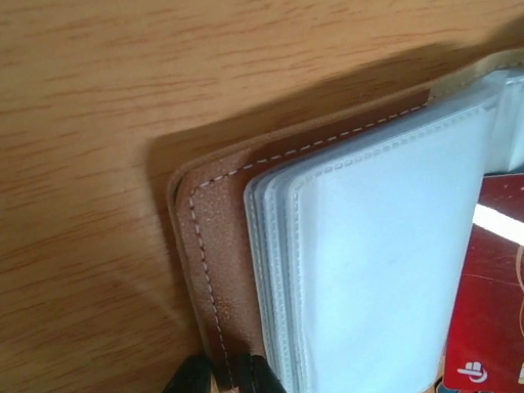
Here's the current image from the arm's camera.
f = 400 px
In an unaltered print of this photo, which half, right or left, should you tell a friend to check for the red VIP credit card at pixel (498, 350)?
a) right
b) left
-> a
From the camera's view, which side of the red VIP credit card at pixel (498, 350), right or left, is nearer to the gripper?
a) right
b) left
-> b
